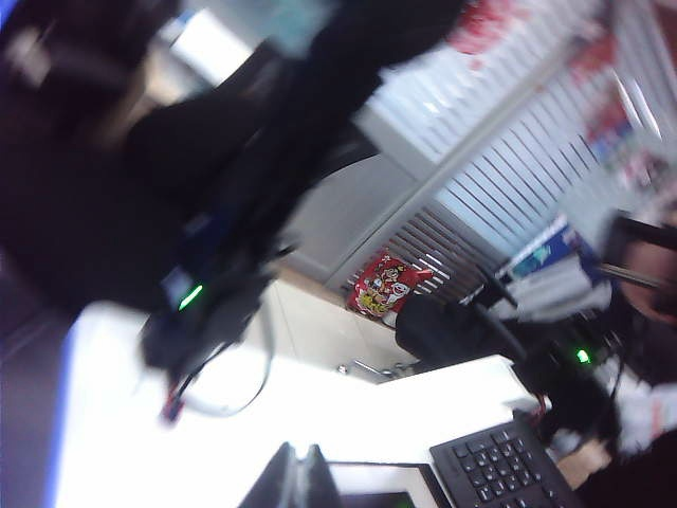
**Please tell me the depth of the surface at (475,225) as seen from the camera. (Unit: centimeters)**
Estimated at 212 centimeters.

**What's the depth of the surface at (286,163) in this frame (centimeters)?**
It's 32 centimeters away.

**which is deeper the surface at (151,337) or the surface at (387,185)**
That would be the surface at (387,185).

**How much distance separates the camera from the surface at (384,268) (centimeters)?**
About 219 centimeters from the camera.

